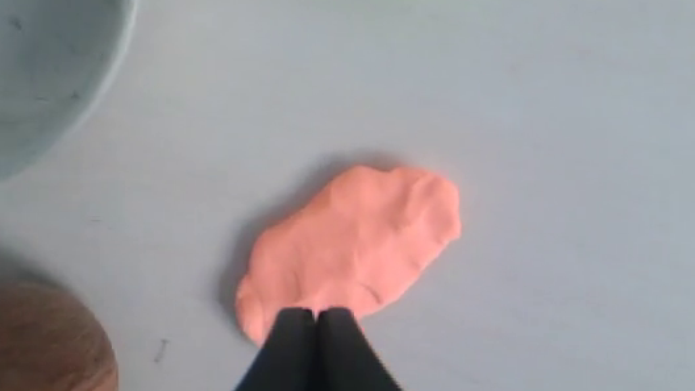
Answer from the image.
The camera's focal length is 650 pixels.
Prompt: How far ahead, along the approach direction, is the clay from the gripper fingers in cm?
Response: approximately 8.8 centimeters

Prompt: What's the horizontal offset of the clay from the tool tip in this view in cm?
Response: 1.3 centimeters to the right

